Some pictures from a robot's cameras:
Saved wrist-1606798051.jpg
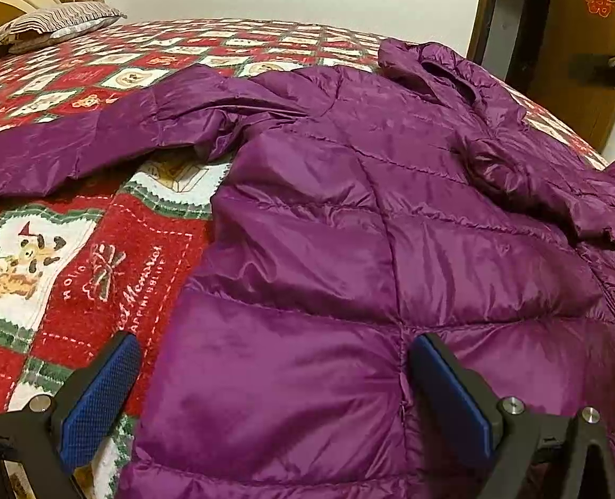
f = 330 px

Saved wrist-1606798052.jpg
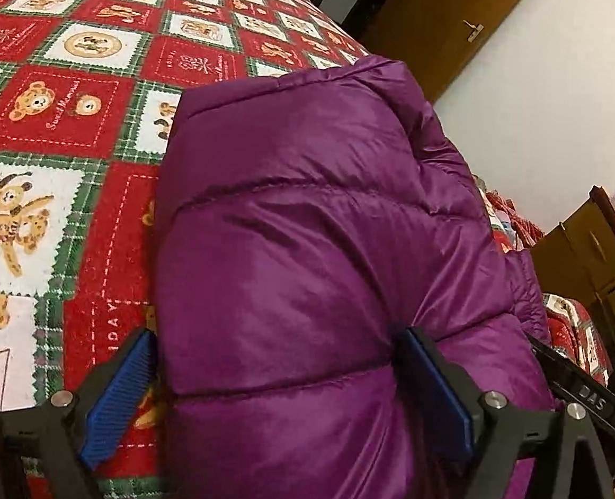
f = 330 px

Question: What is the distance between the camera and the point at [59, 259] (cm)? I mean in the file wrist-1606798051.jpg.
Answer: Around 12.9 centimetres.

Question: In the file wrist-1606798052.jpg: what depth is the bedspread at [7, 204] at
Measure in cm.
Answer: Roughly 11.0 centimetres.

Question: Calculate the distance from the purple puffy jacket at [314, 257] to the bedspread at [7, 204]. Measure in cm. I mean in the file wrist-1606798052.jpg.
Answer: 14.9 centimetres

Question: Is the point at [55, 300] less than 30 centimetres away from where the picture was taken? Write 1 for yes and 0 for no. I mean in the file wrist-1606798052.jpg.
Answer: 1

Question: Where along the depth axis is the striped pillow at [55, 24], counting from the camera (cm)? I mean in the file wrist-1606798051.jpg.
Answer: The depth is 74.6 centimetres.

